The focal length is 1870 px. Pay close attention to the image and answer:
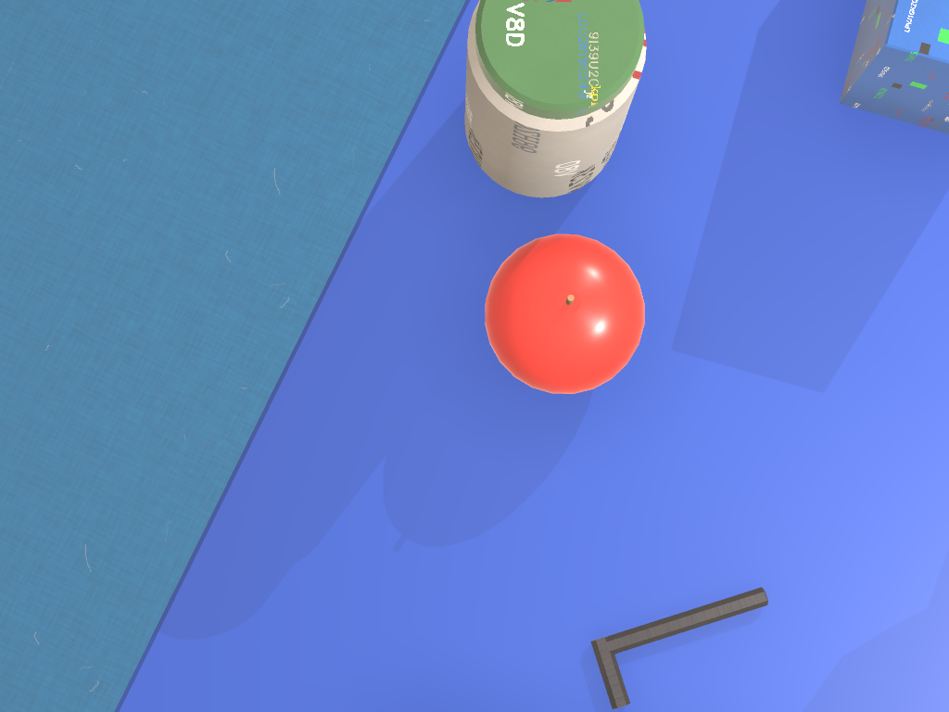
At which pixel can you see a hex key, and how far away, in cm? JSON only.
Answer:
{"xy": [662, 631], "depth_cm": 74.9}

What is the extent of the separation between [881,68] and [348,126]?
2.987 ft

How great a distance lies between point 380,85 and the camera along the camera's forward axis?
1.60 metres

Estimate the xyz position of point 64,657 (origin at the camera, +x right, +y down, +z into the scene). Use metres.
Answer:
(-0.337, 0.248, 1.533)

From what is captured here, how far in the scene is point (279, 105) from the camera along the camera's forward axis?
5.239 feet

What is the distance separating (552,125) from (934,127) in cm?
20.3

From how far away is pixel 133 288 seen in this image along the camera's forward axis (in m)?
1.57

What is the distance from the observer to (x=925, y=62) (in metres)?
0.71

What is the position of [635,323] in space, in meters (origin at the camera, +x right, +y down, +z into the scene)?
(0.063, -0.013, 0.727)

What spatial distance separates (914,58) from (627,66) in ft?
0.43

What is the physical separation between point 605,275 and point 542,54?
107 millimetres

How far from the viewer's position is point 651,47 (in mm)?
788

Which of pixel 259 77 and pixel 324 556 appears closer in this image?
pixel 324 556

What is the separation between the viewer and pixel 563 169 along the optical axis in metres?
0.72

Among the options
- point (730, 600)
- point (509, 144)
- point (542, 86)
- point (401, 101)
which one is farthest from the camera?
point (401, 101)

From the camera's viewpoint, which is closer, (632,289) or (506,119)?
(506,119)

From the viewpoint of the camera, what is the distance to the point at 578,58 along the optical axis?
64.8 centimetres

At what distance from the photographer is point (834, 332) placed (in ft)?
2.54
